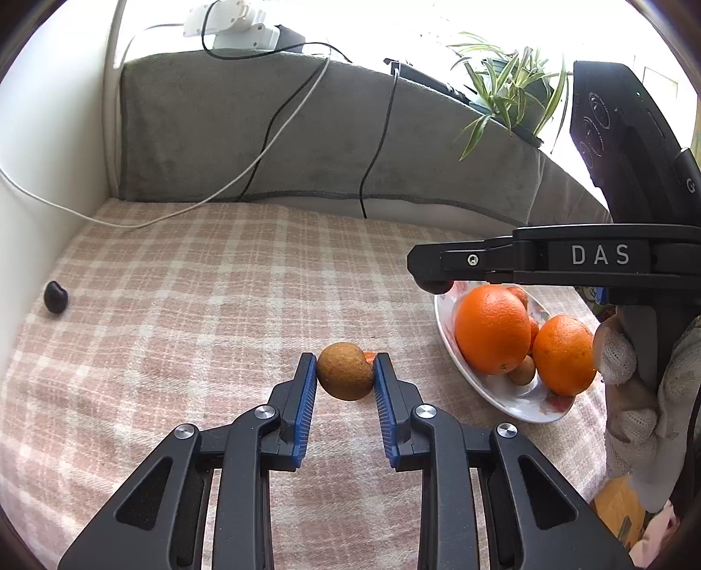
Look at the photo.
**ok so the small round brown fruit @ [345, 371] and the grey padded backrest @ [259, 131], which one is further away from the camera in this shot**
the grey padded backrest

**What depth does the camera see the spot at pixel [377, 358] at?**
4.5 in

**What's the difference between how far the spot at pixel [305, 72] is and how far the spot at pixel [231, 432] is from the camera?**
6.2 in

**Out of the spot at pixel [232, 354] and the spot at pixel [394, 140], which is closer in?**
the spot at pixel [232, 354]

**How far does the camera sit from the potted plant @ [508, 88]?**
7.5 in

**Let me know the depth of the spot at pixel [155, 416].**
4.7 in

**Quick one: depth of the spot at pixel [489, 440]?**
2.6 in

